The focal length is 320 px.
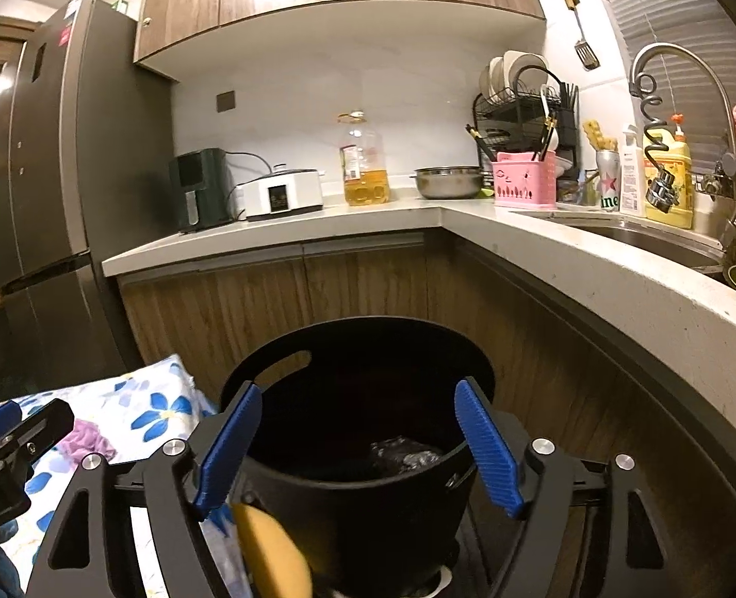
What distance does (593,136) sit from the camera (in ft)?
2.019

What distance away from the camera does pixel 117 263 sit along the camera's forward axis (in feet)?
2.286

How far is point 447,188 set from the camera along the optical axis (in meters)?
1.001

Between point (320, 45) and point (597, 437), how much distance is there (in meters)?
1.486

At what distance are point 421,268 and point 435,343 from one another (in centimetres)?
47.6

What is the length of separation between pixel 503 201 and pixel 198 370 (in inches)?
38.20

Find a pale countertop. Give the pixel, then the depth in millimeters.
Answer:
(594, 269), 204 millimeters

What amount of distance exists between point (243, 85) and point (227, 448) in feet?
4.709

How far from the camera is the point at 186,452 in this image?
67 millimetres

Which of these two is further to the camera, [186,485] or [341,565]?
[341,565]

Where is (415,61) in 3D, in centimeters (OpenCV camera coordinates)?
(21.0, -99.9, 103.3)

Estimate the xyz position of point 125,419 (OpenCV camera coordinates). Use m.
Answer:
(-0.314, 0.155, 0.294)

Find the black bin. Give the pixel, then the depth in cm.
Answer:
(387, 518), 15.7 cm

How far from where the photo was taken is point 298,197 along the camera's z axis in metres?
0.927

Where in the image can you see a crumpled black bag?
(404, 453)

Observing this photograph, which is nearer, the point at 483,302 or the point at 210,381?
the point at 483,302

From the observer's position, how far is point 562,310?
301 mm

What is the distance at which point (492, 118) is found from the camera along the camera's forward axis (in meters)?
1.081

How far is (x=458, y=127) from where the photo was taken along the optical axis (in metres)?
1.140

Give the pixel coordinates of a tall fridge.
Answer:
(52, 183)

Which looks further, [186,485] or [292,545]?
[292,545]
